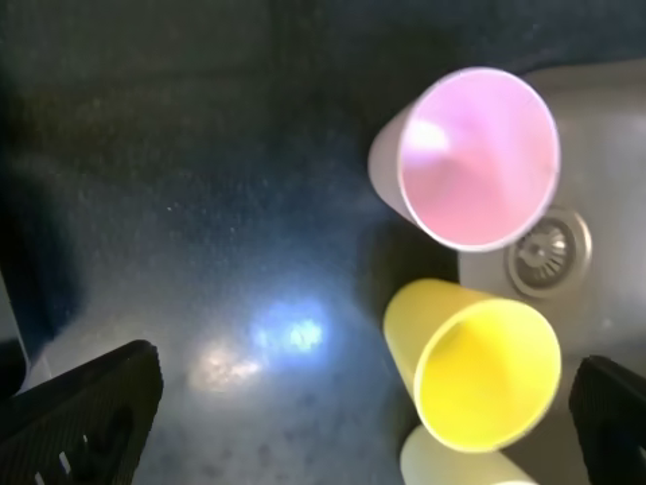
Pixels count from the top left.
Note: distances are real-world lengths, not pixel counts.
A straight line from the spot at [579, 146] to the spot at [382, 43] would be 157mm long.
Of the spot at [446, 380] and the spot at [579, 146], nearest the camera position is the spot at [446, 380].
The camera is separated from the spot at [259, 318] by 260mm.
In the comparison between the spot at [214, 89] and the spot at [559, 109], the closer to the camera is the spot at [214, 89].
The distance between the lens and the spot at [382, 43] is 256mm.
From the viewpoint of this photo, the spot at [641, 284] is 322mm away.
